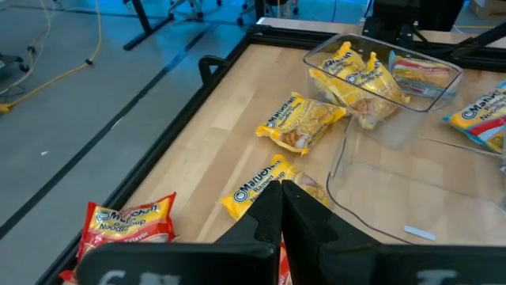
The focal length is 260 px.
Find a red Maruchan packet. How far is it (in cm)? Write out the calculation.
Pixel: (139, 224)
Opposite edges: (82, 232), (170, 222)
Span in the image = √((170 − 82)² + (232 − 222)²) = 89 px
Physical span ≈ 11.9 cm
Distance from the camera = focal length × physical span ÷ span in the image = 260 × 11.9 ÷ 89 = 34.8 cm
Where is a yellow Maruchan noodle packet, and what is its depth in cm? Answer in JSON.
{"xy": [294, 127], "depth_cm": 46.1}
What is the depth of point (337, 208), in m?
0.392
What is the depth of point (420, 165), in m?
0.429
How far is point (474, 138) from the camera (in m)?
0.436
